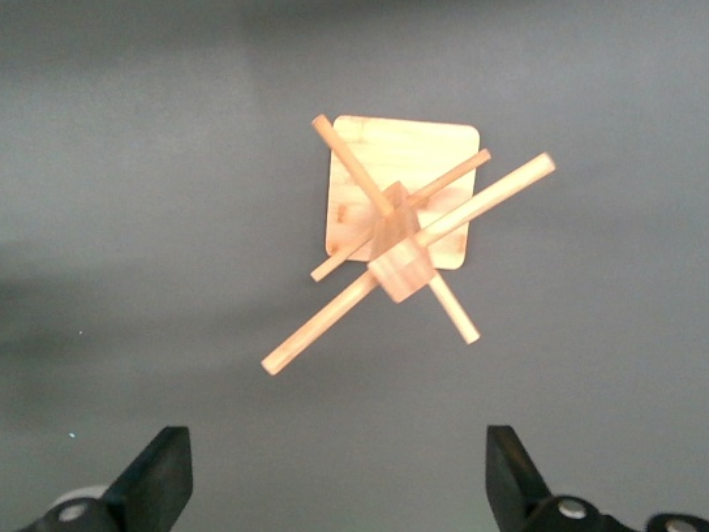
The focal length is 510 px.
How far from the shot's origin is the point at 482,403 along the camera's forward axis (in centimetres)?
63.1

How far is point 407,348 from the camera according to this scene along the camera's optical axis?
622 mm

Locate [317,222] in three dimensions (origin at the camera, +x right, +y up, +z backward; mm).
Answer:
(-43, 51, -594)

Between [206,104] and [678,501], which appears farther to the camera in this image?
[678,501]

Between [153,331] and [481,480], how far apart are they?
0.466m

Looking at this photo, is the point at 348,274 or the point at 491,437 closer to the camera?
the point at 491,437

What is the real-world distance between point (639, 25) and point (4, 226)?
766 mm

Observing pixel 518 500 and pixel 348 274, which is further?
pixel 348 274

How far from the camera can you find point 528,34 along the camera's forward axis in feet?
1.741

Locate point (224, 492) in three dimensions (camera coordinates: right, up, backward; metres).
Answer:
(-0.177, -0.309, -0.687)

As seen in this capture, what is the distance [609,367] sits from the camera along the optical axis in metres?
0.608

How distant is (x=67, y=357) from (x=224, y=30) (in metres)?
0.456

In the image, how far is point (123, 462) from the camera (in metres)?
0.688

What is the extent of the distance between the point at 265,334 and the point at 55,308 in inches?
10.71

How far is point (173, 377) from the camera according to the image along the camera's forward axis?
0.653 m

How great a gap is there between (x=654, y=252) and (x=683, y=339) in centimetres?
11.6

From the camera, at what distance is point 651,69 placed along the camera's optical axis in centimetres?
52.9

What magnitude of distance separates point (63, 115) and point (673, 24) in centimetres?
68.1

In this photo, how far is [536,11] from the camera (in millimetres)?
525

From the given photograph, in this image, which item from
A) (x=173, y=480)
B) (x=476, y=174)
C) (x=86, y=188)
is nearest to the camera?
(x=173, y=480)

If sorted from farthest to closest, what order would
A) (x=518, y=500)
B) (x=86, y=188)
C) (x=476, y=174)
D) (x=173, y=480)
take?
(x=86, y=188)
(x=476, y=174)
(x=173, y=480)
(x=518, y=500)

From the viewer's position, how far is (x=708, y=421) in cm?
61.5

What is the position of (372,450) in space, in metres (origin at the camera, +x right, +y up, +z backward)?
(0.023, -0.241, -0.657)
